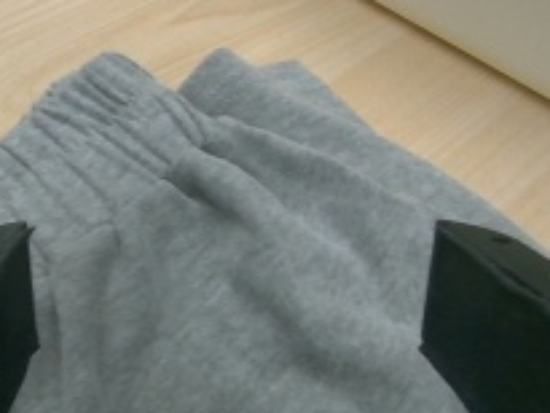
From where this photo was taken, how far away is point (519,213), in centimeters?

21.1 centimeters

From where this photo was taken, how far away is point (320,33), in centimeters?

26.1 centimeters

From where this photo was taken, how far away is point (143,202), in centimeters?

15.0 centimeters

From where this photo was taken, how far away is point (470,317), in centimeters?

8.9 centimeters

